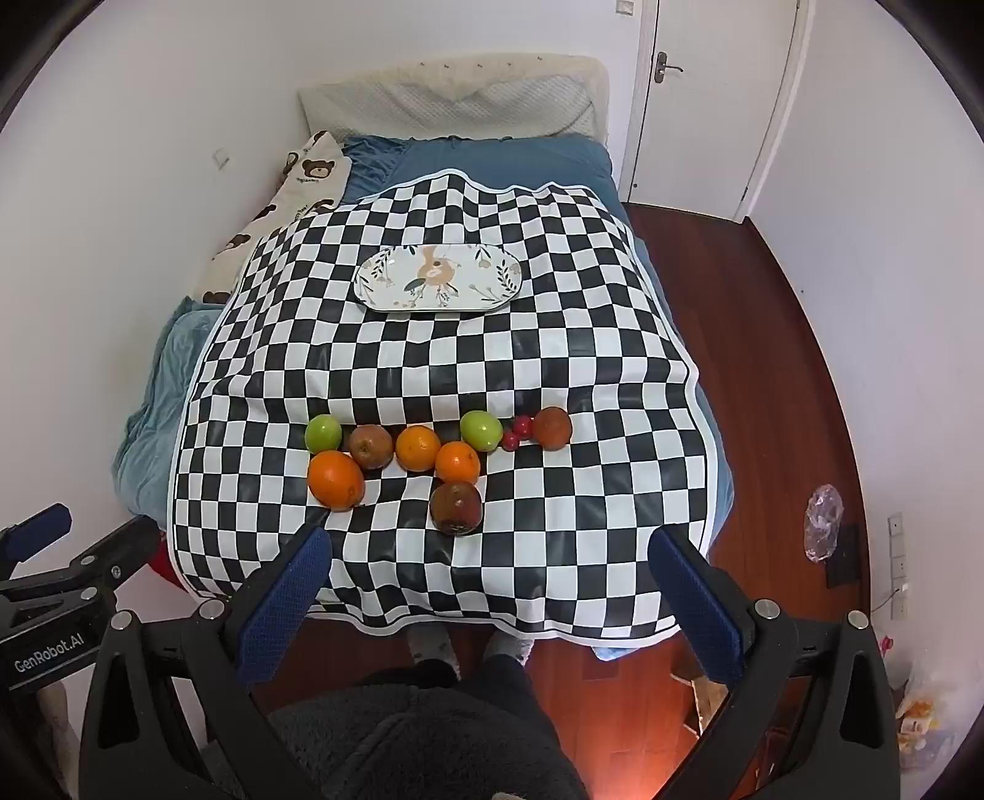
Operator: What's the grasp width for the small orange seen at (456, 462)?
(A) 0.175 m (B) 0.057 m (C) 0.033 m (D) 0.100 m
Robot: (B)
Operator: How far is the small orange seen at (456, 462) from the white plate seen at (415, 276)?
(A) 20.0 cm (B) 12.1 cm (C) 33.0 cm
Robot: (C)
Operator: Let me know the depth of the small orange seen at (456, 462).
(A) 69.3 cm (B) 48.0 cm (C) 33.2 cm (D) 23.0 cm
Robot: (B)
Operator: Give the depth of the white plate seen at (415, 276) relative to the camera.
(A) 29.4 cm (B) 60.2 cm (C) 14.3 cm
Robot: (B)
